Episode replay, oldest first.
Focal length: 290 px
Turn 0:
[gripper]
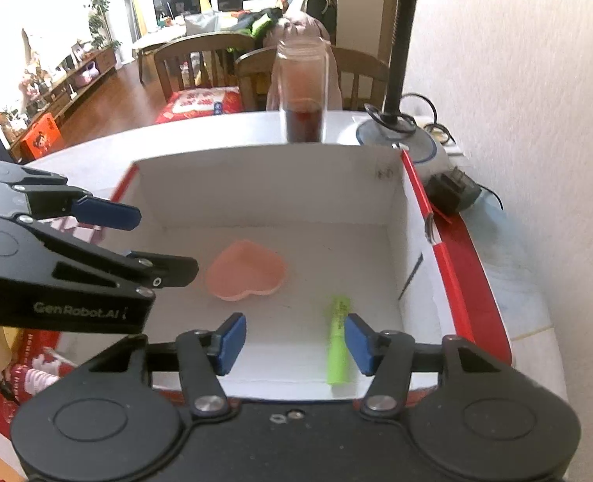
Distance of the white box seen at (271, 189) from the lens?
~11.9 inches
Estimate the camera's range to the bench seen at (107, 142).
~19.6 inches
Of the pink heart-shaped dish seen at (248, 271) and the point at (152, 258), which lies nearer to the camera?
the point at (152, 258)
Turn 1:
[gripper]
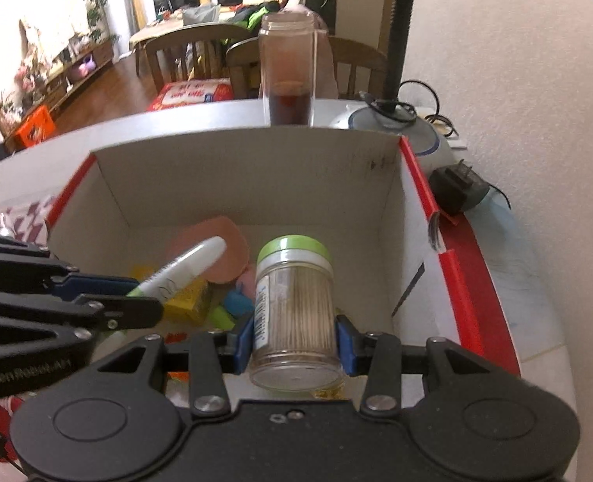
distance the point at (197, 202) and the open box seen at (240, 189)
~1.9 inches
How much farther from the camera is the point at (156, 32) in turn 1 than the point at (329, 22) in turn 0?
32.7 inches
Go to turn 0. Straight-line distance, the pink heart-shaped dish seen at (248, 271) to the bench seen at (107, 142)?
~18.9 inches
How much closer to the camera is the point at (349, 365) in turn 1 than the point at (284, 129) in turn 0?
11.9 inches
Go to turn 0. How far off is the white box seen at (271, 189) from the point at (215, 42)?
~41.2 inches
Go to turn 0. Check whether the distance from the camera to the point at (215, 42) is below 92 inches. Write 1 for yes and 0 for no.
1
